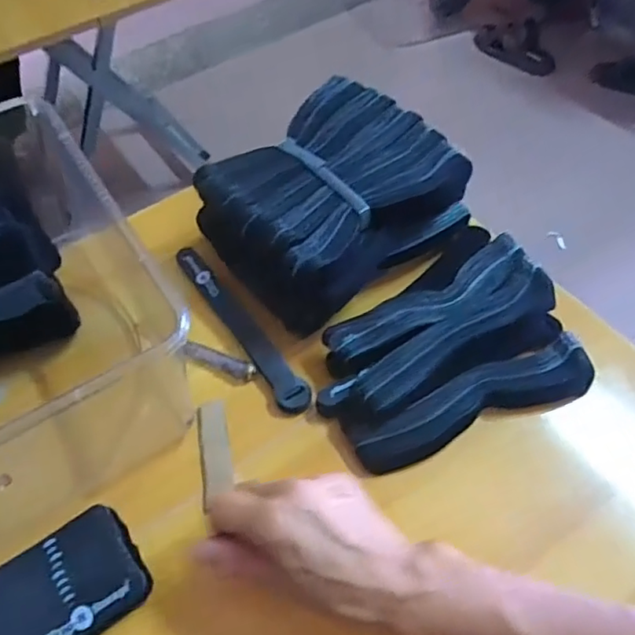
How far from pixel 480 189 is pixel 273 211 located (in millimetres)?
1489

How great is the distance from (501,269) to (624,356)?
122 millimetres

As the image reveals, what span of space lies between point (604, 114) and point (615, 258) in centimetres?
39.9

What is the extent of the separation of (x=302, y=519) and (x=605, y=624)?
15.6cm

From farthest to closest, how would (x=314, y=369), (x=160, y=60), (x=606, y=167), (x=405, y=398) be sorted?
(x=160, y=60), (x=606, y=167), (x=314, y=369), (x=405, y=398)

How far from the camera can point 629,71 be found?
148.1 cm

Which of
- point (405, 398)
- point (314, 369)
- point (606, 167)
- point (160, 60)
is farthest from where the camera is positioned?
point (160, 60)

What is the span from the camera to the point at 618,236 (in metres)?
1.633

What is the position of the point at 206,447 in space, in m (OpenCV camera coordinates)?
(-0.085, 0.099, 0.443)

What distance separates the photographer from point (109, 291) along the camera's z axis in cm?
53.9

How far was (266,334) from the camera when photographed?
49.2 centimetres

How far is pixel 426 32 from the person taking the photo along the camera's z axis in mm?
1747

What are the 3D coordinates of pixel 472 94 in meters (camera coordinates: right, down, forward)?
(0.444, -0.637, 1.662)

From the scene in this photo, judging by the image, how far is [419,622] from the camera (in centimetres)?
29.0

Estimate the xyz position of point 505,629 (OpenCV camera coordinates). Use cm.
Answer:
(9.2, 15.2, 28.3)

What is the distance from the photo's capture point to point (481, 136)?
1.707 metres

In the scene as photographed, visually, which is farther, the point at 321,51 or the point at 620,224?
the point at 321,51

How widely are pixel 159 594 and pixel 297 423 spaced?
150 mm

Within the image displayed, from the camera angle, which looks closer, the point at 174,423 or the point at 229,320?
the point at 174,423

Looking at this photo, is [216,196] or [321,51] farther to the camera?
[321,51]

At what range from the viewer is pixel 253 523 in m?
0.316

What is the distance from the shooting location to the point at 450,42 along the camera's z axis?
1.701 meters

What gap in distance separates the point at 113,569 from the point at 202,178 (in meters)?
0.316
